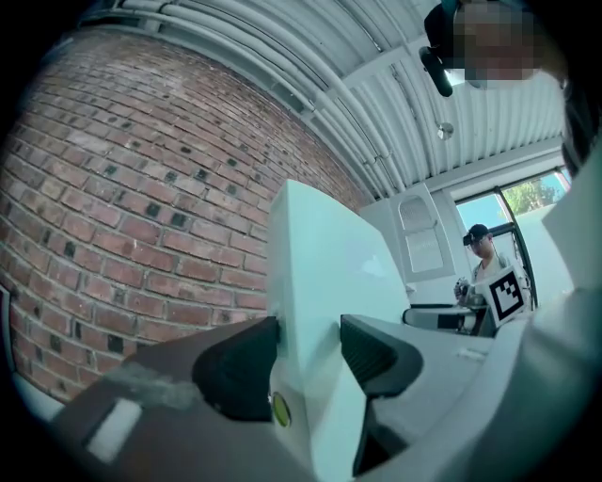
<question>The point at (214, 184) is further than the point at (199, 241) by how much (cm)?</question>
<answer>Seen from the camera, the point at (214, 184) lies further off than the point at (199, 241) by about 6 centimetres.</answer>
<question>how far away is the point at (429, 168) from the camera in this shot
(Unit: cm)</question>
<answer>In camera coordinates, the point at (429, 168) has a depth of 158 centimetres.</answer>
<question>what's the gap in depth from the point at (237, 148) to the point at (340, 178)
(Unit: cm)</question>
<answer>The point at (340, 178) is farther from the camera than the point at (237, 148) by 68 centimetres.</answer>
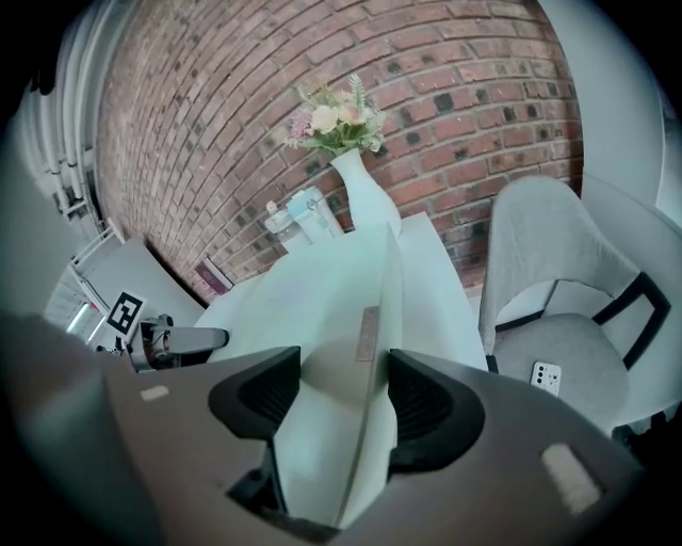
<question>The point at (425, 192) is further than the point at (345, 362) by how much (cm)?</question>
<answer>Seen from the camera, the point at (425, 192) lies further off than the point at (345, 362) by about 28 centimetres.</answer>
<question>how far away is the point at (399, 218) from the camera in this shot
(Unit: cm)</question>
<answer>In camera coordinates, the point at (399, 218) has a depth of 32 centimetres.</answer>
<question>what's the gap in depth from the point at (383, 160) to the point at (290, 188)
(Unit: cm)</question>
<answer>The point at (290, 188) is farther from the camera than the point at (383, 160) by 9 centimetres.</answer>
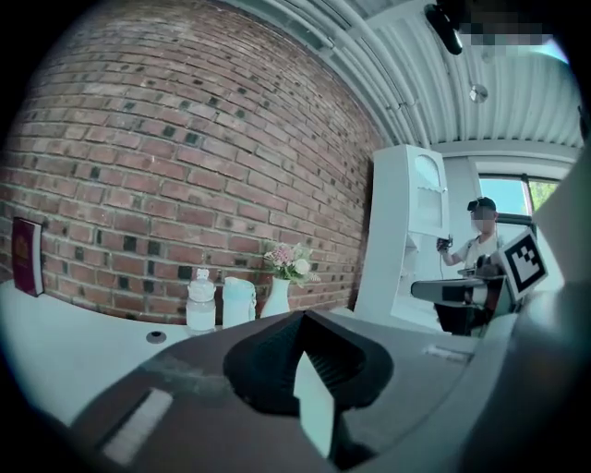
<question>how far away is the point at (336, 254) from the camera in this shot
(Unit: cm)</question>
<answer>In camera coordinates, the point at (336, 254) has a depth of 77 centimetres.</answer>
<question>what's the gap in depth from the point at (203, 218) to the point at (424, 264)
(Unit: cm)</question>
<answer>The point at (424, 264) is farther from the camera than the point at (203, 218) by 83 centimetres.</answer>
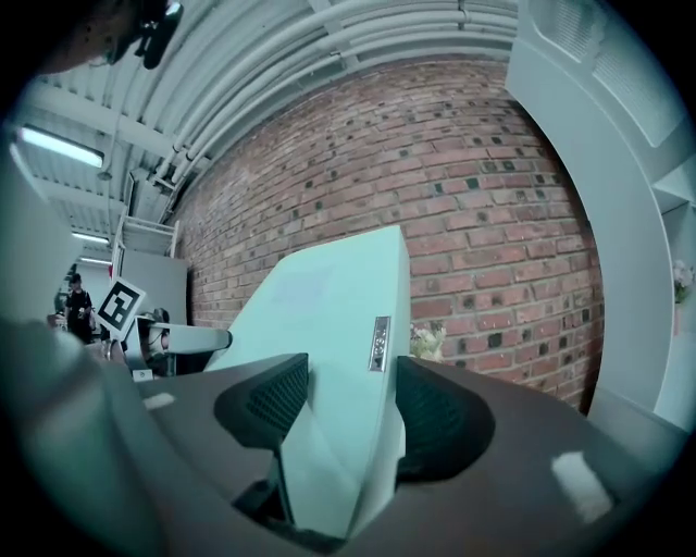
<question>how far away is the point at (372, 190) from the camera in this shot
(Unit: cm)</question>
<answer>In camera coordinates, the point at (372, 190) has a depth of 52 centimetres.</answer>
